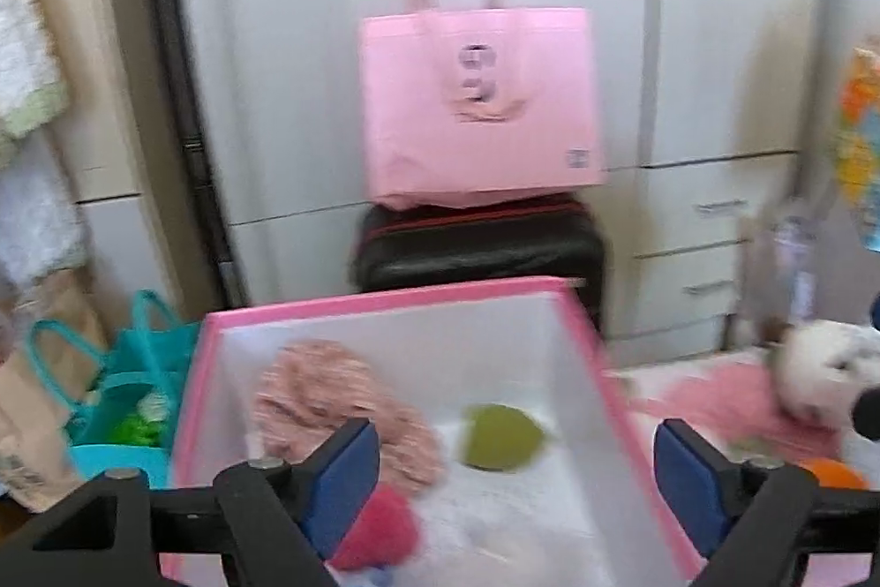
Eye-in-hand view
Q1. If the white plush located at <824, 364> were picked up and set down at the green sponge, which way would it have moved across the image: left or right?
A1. left

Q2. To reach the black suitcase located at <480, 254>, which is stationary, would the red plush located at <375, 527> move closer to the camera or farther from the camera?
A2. farther

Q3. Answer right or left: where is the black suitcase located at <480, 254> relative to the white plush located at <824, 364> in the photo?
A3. left

